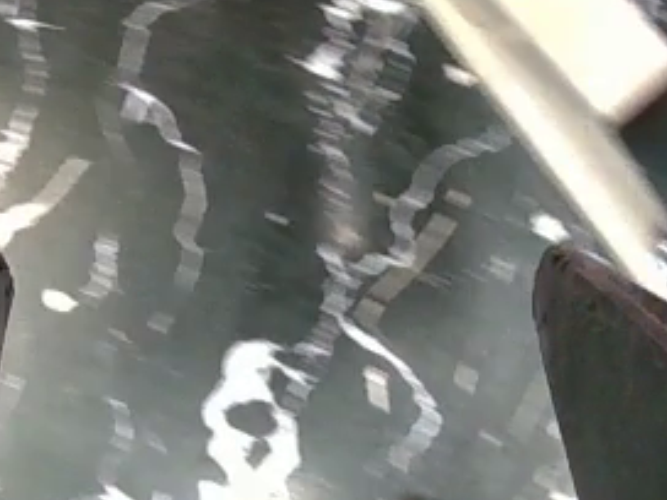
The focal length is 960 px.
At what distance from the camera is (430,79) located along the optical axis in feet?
0.862

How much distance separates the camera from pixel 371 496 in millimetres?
275

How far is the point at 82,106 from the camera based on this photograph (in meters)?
0.257

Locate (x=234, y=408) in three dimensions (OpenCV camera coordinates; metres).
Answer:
(-0.028, 0.043, 0.270)

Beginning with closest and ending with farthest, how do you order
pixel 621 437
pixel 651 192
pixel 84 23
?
pixel 621 437 → pixel 651 192 → pixel 84 23

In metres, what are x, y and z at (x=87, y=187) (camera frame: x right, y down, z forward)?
(-0.068, -0.017, 0.260)

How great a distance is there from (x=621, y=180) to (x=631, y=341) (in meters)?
0.149

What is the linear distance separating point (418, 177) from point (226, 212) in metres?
0.053

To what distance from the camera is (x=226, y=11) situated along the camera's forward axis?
0.257 metres

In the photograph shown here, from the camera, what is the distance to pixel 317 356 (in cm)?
27.0

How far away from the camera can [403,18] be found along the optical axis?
0.854 feet

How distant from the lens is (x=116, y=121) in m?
0.258

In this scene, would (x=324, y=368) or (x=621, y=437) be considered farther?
(x=324, y=368)

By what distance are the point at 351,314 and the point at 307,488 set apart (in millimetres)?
50

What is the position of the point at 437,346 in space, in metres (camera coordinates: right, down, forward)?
(0.028, 0.026, 0.272)

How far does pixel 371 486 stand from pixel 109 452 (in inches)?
2.88

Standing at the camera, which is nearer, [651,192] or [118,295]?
[651,192]

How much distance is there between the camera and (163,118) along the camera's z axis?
25.9 cm

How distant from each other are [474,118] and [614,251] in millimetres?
53

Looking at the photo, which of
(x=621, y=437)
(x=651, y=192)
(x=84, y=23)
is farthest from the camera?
(x=84, y=23)

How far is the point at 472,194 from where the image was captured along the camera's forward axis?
0.877ft

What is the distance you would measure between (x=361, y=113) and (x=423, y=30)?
0.028 meters

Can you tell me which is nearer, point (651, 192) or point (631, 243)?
point (651, 192)
